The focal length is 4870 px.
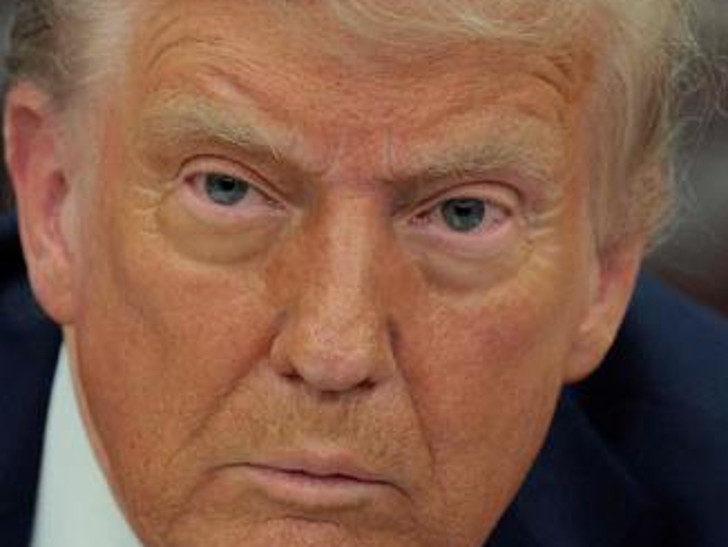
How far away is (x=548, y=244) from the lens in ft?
8.99

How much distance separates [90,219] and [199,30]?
21 centimetres

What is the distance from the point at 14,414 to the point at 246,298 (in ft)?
1.81

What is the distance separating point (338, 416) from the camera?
8.57 feet

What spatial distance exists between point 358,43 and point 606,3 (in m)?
0.18

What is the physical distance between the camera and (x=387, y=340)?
2.62 metres

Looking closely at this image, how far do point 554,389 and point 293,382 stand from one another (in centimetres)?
26

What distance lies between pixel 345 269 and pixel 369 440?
0.32ft

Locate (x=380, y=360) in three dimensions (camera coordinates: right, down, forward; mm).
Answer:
(9, 46, 2598)

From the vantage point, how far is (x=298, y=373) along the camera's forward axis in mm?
2596

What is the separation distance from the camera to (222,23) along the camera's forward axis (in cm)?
260

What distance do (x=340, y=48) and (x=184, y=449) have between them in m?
0.27

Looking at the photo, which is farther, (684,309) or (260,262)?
(684,309)

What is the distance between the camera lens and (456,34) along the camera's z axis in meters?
2.56

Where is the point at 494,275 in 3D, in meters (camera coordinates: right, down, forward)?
(0.07, 0.00, 2.70)

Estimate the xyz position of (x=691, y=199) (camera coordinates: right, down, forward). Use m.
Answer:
(0.24, -0.06, 3.65)

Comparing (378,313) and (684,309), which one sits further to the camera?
(684,309)

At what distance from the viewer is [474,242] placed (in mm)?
2680

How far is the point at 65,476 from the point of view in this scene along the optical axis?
3099mm

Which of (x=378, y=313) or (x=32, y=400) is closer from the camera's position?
(x=378, y=313)

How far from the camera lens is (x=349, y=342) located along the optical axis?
257 cm
